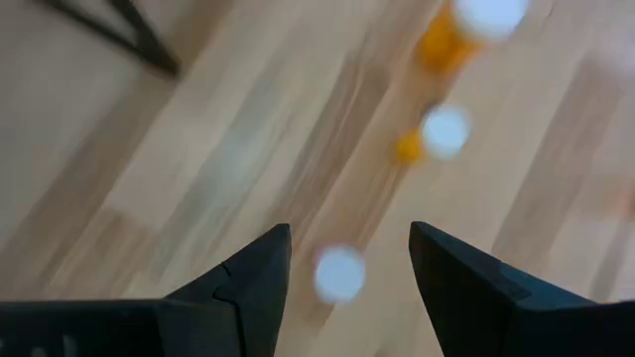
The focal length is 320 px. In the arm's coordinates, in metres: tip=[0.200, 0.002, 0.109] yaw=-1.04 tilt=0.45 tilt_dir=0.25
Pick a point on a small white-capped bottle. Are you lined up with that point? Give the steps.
Small white-capped bottle: pixel (339, 274)
Going straight down, the gripper lands at: (312, 221)
Error right in the image ≈ 0.009 m
Error up in the image ≈ -0.026 m
Image right, in the arm's axes = (cos(yaw), sin(yaw)) = (cos(-1.04), sin(-1.04)) = (0.506, -0.862)
Image up, in the arm's axes = (-sin(yaw), cos(yaw)) = (0.862, 0.506)
Move = error right × image right + error up × image up = 0.009 × (0.506, -0.862) + (-0.026) × (0.862, 0.506) = (-0.018, -0.021) m
New position = tip + move = (0.200, 0.002) + (-0.018, -0.021) = (0.182, -0.019) m
Length of the move = √((-0.018)² + (-0.021)²) = 0.028 m
Lined up (within 0.02 m)? 0.028 ≥ 0.02, so no
